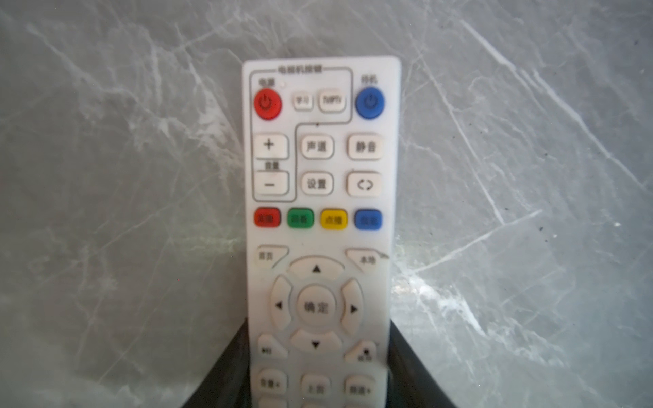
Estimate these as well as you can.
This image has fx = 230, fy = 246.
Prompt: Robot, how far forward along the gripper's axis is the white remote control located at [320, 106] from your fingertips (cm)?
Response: 1.2 cm in the pointing direction.

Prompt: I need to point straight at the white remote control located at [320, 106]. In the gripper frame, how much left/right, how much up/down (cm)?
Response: Move 0.2 cm to the right and 8.0 cm up.

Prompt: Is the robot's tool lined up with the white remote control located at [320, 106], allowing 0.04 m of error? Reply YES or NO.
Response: NO

